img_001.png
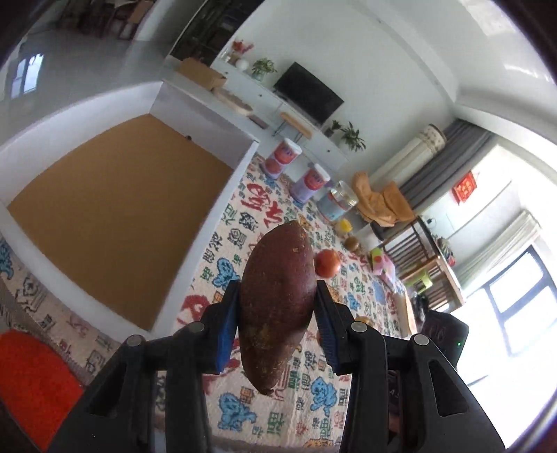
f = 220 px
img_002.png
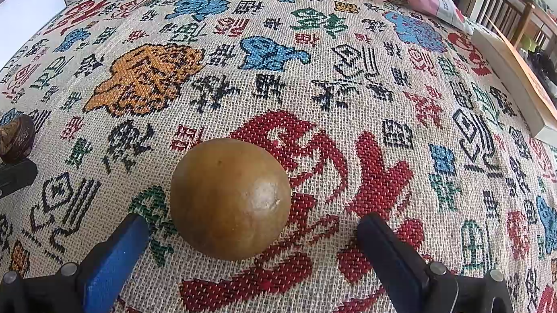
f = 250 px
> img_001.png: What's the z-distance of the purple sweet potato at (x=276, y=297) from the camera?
about 96 millimeters
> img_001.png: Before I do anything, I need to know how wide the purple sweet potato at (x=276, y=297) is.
about 37 millimeters
